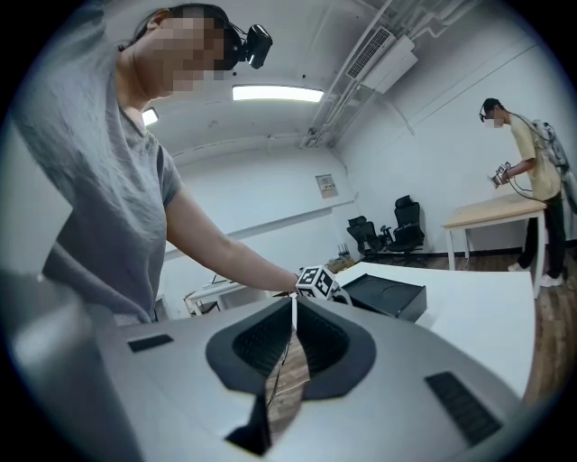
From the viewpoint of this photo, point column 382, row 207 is 2.39 m away.
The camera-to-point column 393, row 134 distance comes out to 1.67 m.
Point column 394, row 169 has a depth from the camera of 1.92 m.
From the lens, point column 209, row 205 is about 2.20 m away.
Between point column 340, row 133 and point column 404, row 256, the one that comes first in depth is point column 404, row 256.
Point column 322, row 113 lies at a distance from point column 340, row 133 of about 0.66 m.
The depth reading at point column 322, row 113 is 2.08 m.
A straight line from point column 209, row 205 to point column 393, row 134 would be 3.37 m long.
